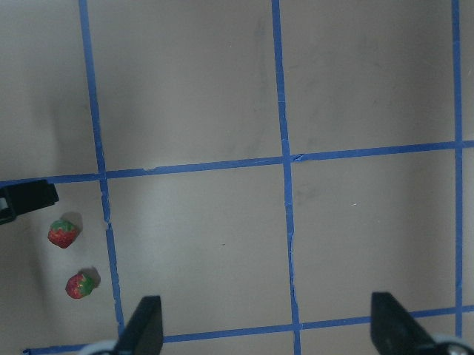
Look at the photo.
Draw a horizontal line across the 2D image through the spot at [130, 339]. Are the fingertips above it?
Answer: yes
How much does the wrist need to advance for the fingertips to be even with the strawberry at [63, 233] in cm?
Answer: 26.4
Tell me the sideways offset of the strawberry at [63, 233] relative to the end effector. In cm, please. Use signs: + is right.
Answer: -23.3
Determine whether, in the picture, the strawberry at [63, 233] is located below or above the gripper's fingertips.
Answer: above
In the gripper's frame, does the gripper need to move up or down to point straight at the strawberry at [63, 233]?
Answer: down
